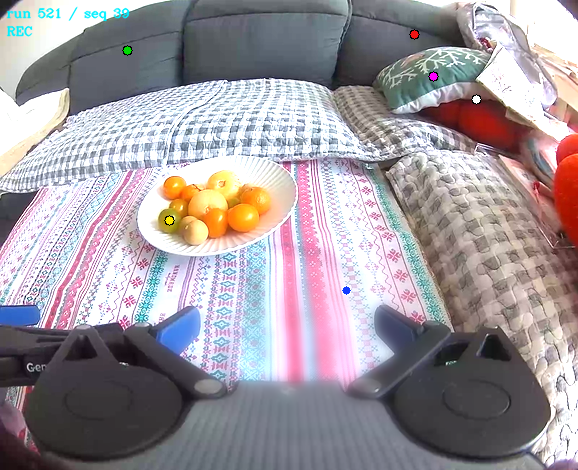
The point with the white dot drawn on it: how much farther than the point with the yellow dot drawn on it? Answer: 4.4 inches
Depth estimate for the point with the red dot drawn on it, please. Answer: 25.5 inches
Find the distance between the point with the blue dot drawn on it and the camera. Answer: 11.0 inches
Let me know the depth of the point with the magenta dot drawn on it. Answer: 15.9 inches
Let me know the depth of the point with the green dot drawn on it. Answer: 28.4 inches
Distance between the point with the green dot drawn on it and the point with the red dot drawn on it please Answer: 43.1 inches
